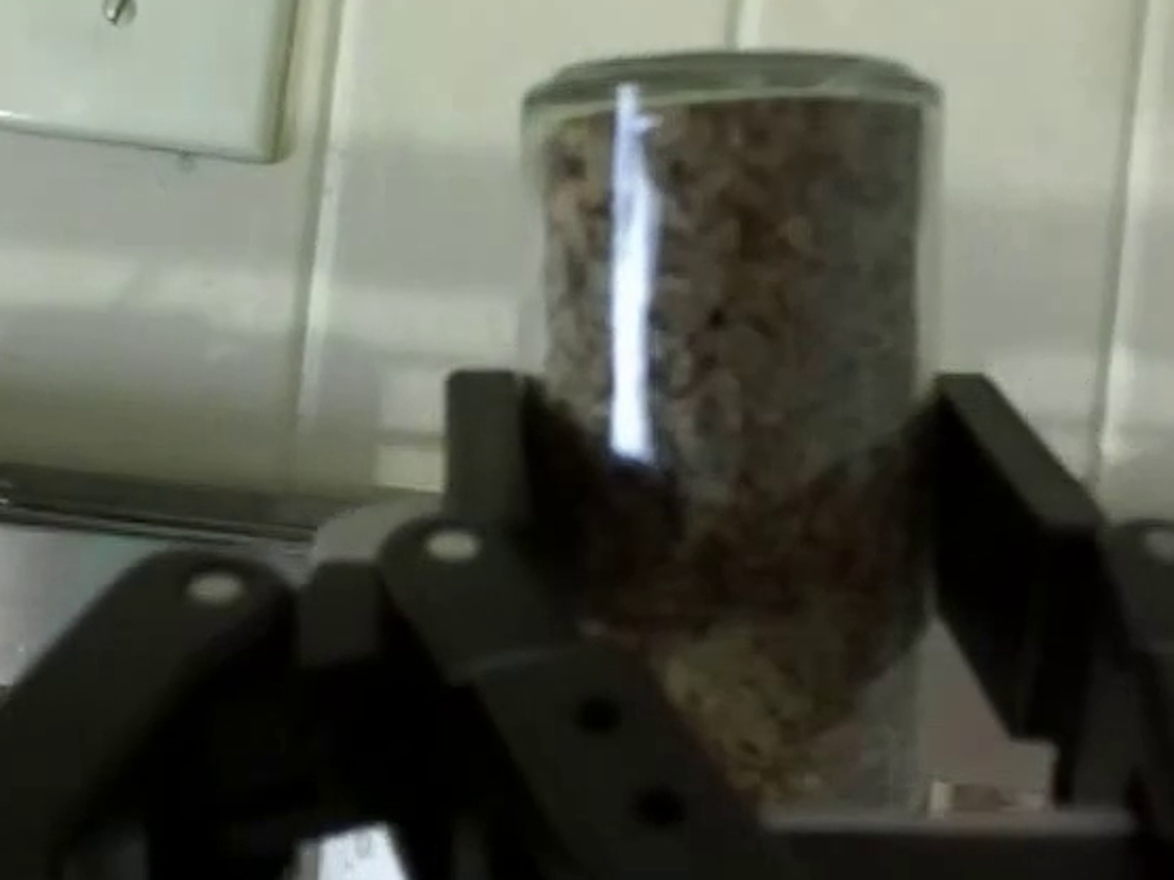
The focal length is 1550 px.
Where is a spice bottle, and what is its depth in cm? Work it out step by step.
Position in the image: (732, 166)
Opposite edges: (536, 423), (916, 431)
Span in pixels = √((916 - 536)² + (431 - 423)²) = 380 px
Physical span ≈ 3.7 cm
Depth = focal length · physical span / span in pixels = 1550 · 3.7 / 380 = 15.1 cm
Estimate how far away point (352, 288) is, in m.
0.325
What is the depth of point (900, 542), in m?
0.153
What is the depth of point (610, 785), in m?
0.090
